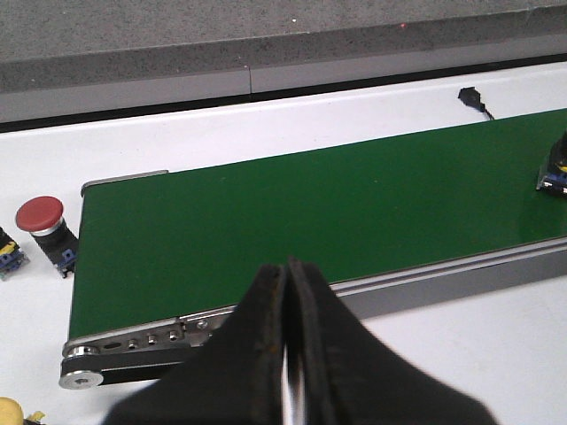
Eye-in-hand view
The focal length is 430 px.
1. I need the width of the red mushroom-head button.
38 mm.
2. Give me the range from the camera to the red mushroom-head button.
375 mm.
